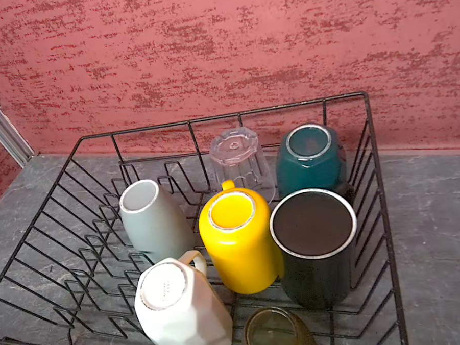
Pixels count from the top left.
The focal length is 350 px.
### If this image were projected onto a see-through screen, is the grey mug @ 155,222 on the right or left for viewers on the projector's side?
Left

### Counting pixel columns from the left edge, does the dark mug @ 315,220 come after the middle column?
Yes

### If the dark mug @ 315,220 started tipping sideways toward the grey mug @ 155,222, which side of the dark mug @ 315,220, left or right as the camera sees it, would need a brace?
Left

